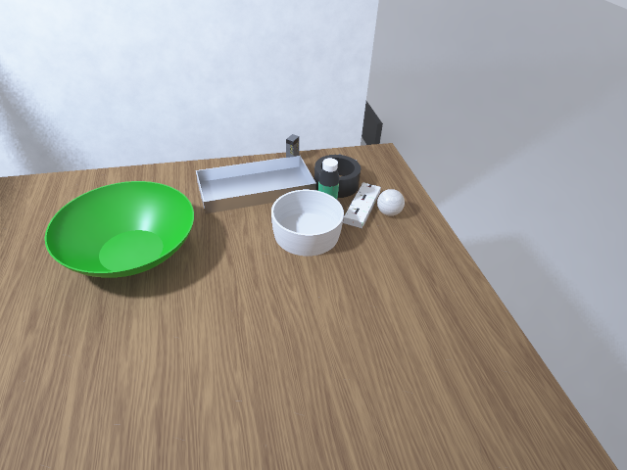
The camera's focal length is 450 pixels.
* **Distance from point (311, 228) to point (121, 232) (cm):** 37.5 centimetres
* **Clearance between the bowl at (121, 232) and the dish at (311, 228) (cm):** 14.4 centimetres
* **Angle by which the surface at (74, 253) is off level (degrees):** 43 deg
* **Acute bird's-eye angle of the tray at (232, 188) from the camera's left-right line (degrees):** 19 deg
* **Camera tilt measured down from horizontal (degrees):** 42 deg
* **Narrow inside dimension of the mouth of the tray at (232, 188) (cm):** 11.4 centimetres
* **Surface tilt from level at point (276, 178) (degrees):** 0 deg
